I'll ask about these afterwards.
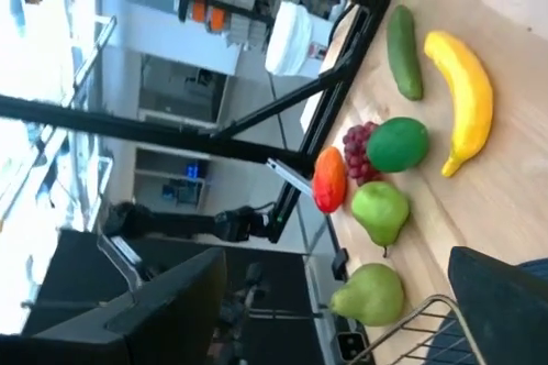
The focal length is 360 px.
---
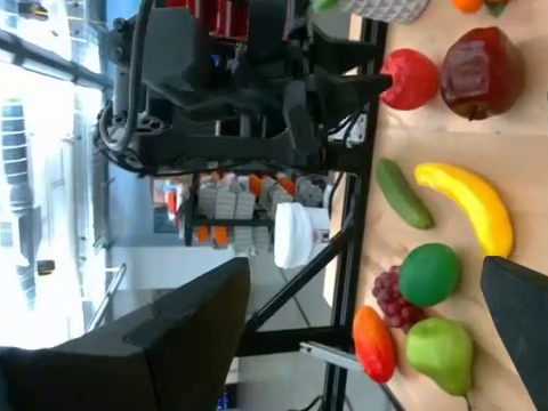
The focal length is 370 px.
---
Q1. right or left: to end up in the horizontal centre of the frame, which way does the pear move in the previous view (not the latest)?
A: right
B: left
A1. B

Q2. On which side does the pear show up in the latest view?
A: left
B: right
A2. B

